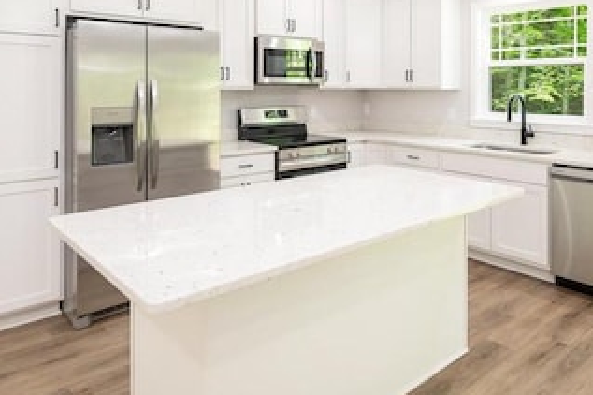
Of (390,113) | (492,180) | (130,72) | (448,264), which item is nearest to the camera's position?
(448,264)

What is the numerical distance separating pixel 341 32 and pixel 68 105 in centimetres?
266

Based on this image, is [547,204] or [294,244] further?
[547,204]

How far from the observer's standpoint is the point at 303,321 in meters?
1.94

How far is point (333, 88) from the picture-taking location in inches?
199

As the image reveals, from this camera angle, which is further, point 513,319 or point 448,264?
point 513,319

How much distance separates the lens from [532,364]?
2698mm

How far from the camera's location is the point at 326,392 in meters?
2.09

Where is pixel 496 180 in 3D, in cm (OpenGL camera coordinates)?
(156, 14, -384)

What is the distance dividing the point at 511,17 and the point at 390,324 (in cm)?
327

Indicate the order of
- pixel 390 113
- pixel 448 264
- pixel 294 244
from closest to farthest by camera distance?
pixel 294 244
pixel 448 264
pixel 390 113

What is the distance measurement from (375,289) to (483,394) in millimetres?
803

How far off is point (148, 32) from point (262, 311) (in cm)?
215

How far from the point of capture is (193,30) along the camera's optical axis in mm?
3349

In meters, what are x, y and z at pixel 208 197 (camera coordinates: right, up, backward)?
(-0.39, 0.02, -2.32)

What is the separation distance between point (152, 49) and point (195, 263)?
216 cm

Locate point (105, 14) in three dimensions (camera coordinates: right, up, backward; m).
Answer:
(-1.23, 1.19, -3.19)

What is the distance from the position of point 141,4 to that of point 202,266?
2512mm

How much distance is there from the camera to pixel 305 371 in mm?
1990

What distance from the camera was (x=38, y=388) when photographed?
104 inches

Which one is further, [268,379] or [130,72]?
[130,72]

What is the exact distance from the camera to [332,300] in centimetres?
202

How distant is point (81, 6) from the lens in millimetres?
3094
